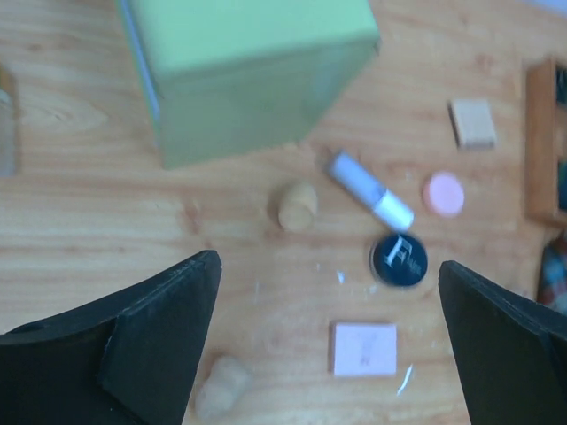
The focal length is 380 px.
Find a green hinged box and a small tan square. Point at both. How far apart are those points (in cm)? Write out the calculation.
Green hinged box: at (249, 64), depth ≈ 22.9 cm
Small tan square: at (473, 124), depth ≈ 53.1 cm
Difference in the image plane ≈ 25.1 cm
Depth difference = 53.1 − 22.9 = 30.2 cm
Total distance = √(difference in the image plane² + depth difference²) = √(25.1² + 30.2²) = 39.3 cm
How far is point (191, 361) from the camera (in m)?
0.12
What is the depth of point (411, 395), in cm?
42.5
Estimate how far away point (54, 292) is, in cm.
31.8
